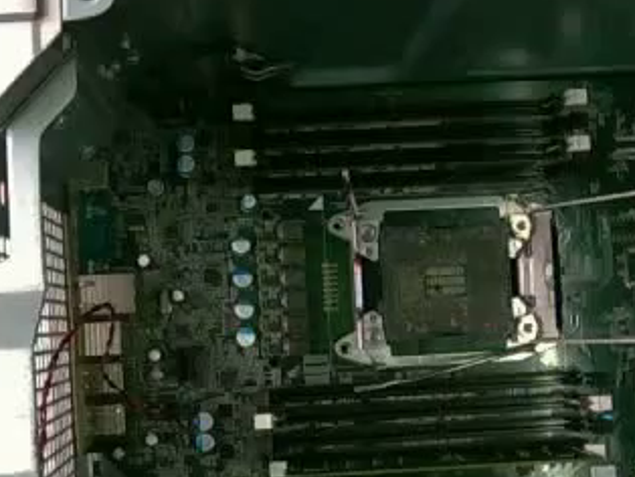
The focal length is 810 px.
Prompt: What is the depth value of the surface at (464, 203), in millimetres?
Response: 372 mm

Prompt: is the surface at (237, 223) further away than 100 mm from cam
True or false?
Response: true

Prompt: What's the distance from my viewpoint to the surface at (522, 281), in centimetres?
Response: 36.8 cm

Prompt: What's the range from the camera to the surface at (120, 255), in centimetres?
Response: 35.4 cm

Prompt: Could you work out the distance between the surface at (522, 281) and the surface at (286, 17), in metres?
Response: 0.167 m

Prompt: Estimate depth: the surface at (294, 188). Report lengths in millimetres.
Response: 365 mm

